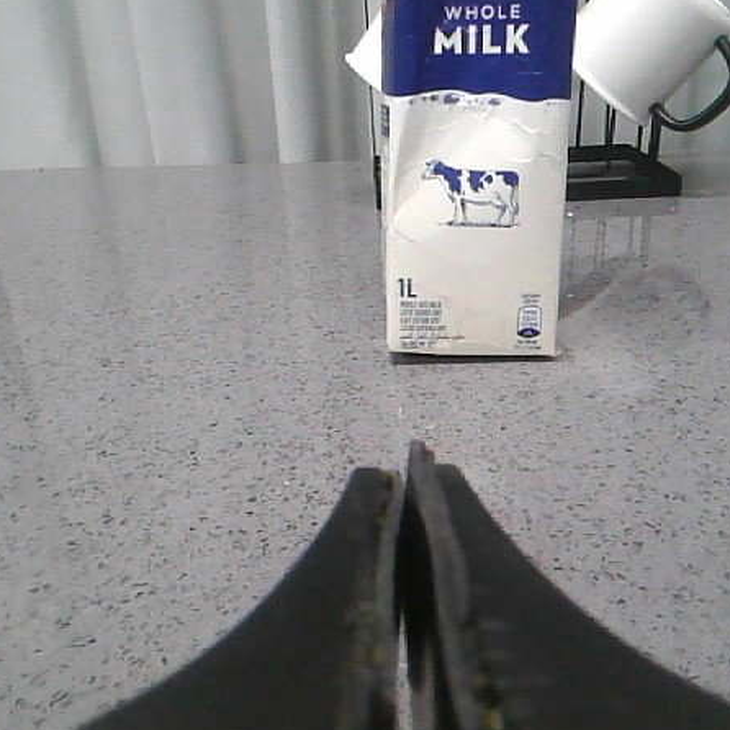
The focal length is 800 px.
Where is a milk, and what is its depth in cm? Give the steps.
Position in the image: (477, 49)
Opposite edges: (381, 165), (564, 168)
Size in pixels = √((564 − 381)² + (168 − 165)²) = 183 px
Actual size ≈ 7.3 cm
Depth = focal length × actual size ÷ size in pixels = 800 × 7.3 ÷ 183 = 31.9 cm
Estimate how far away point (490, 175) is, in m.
0.320
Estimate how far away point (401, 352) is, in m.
0.368
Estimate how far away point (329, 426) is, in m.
0.311
